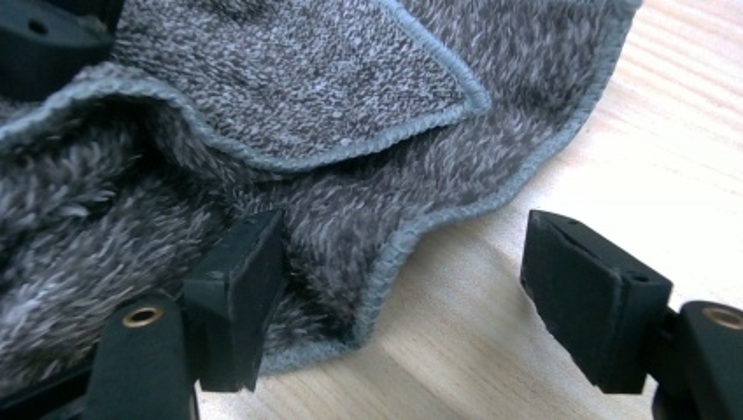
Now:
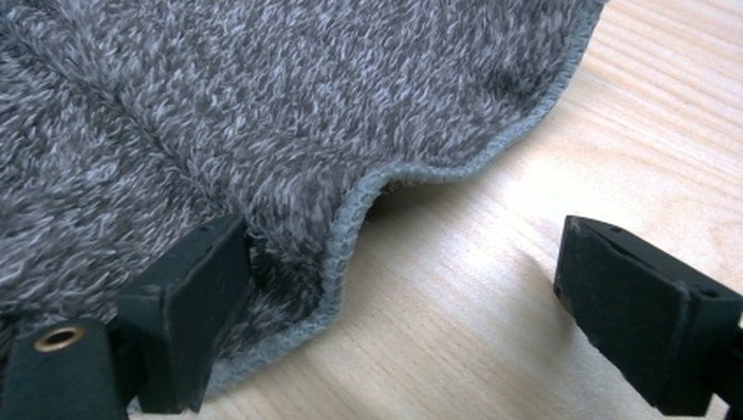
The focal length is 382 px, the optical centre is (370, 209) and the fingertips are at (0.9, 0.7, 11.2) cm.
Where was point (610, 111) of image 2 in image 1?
[640, 117]
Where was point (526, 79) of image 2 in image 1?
[555, 94]
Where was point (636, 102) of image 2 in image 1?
[666, 107]
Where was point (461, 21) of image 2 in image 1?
[486, 32]
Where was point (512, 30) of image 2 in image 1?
[538, 40]
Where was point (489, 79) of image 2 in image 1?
[517, 95]
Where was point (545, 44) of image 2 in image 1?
[573, 57]
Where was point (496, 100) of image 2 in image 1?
[526, 116]
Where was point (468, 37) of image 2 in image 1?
[493, 49]
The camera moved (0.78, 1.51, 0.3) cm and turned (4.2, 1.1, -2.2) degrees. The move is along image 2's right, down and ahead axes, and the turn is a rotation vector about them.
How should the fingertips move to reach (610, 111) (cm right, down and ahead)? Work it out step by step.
In image 1: (640, 117)
Lens distortion: small
Corrected for the turn = (640, 117) rotated by (-4.2, -1.1, 2.2) degrees = (628, 157)
Shift in y = 157 - 111 = 46 px
Pixels from centre = 157 - 209 = -52 px
Depth = (focal length × move down - pixels from centre × move ahead) / shift = (382 × 1.51 - (-52) × 0.3) / 46 = (576.82 - (-15.6)) / 46 = 592.42 / 46 = 12.9 cm
Right of the camera = (x - centre x) × depth / focal length = (610 - 370) × 12.9 / 382 = 8.1 cm
Down from the camera = (y - centre y) × depth / focal length = (111 - 209) × 12.9 / 382 = -3.3 cm
Offset = (right, down, depth) - fingertips = (8.1, -3.3, 12.9) - (0.9, 0.7, 11.2) = (7.2, -4.0, 1.7) cm
If I closed now, would that point be between the fingertips? no
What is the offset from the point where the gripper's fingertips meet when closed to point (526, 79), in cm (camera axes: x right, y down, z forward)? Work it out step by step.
In image 1: (555, 94)
Lens distortion: small
Corrected for the turn = (555, 94) rotated by (-4.2, -1.1, 2.2) degrees = (546, 132)
Shift in y = 132 - 79 = 53 px
Pixels from centre = 132 - 209 = -77 px
Depth = (focal length × move down - pixels from centre × move ahead) / shift = (382 × 1.51 - (-77) × 0.3) / 53 = (576.82 - (-23.1)) / 53 = 599.92 / 53 = 11.3 cm
Right of the camera = (x - centre x) × depth / focal length = (526 - 370) × 11.3 / 382 = 4.6 cm
Down from the camera = (y - centre y) × depth / focal length = (79 - 209) × 11.3 / 382 = -3.8 cm
Offset = (right, down, depth) - fingertips = (4.6, -3.8, 11.3) - (0.9, 0.7, 11.2) = (3.7, -4.5, 0.1) cm
If I closed now, would that point be between the fingertips? no
